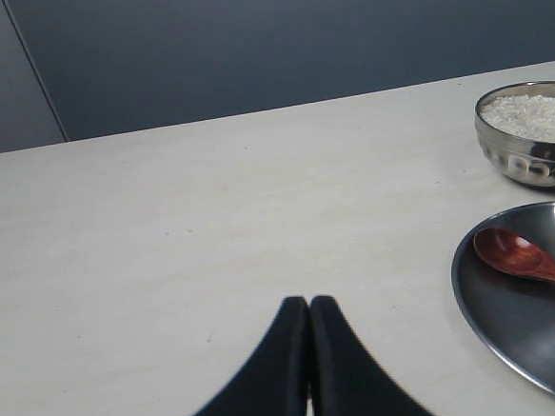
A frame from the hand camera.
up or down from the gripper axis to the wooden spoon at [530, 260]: Down
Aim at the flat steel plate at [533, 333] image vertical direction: Down
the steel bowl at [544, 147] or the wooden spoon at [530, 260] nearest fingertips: The wooden spoon
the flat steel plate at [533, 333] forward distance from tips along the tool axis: 16.2 centimeters
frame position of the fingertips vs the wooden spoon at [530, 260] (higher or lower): Lower
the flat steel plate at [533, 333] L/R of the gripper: Right
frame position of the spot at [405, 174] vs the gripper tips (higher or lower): Higher
